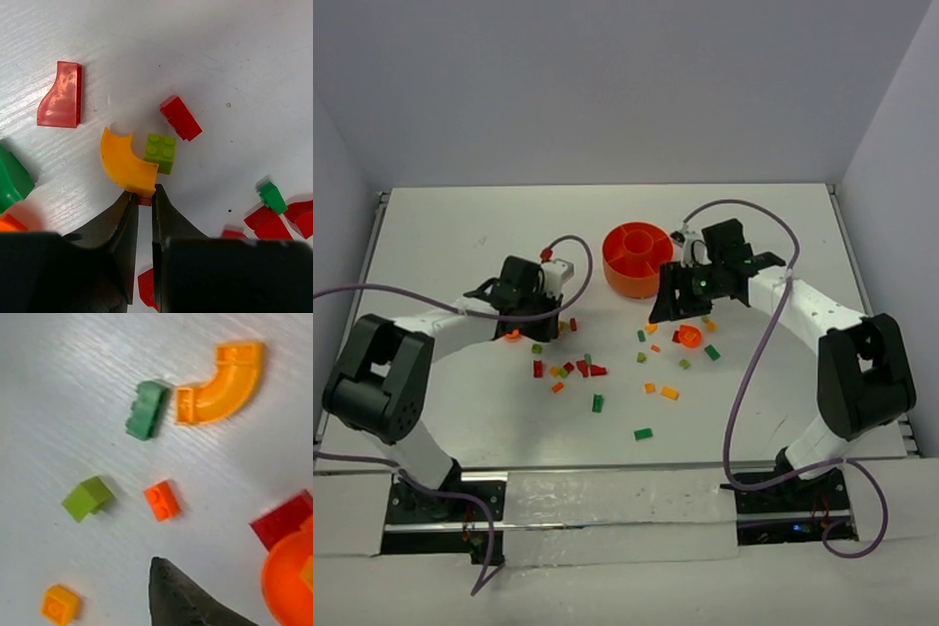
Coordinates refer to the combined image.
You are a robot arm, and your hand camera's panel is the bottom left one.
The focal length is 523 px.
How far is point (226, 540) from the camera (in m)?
0.225
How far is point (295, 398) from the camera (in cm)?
19.4
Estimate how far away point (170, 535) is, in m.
0.239
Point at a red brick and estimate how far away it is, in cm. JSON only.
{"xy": [283, 517], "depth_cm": 20.0}
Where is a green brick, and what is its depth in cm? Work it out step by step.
Location: (147, 409)
Edge pixels: (137, 438), (154, 382)
Span in the image = sqrt((154 - 137)**2 + (438 - 382)**2) = 59 px
Real span ~ 2.5 cm
Distance = focal length * real span / span in the image = 523 * 2.5 / 59 = 22.2 cm
